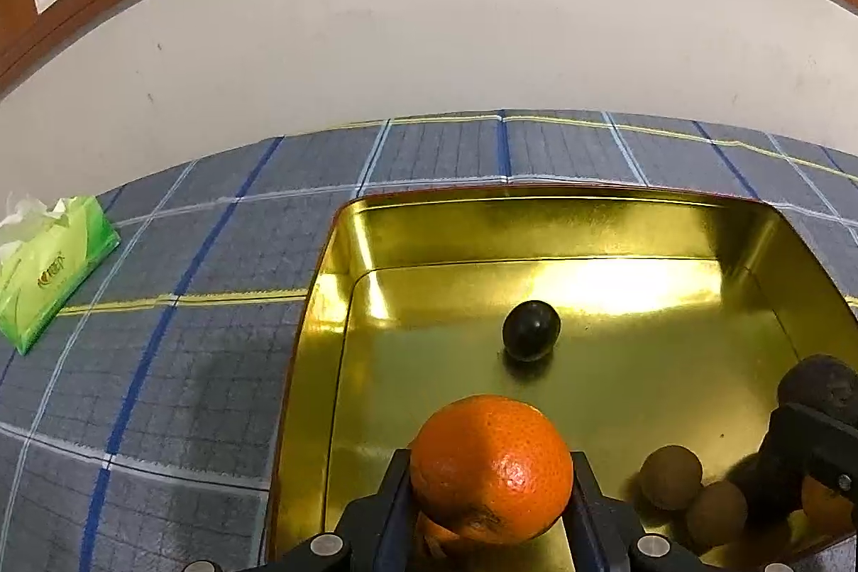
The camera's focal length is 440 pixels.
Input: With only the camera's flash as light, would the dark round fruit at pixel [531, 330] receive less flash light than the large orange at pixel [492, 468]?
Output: yes
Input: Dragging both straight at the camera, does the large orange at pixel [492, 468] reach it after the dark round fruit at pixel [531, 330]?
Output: no
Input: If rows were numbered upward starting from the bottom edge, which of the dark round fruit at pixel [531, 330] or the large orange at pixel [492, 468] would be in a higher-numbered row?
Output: the dark round fruit
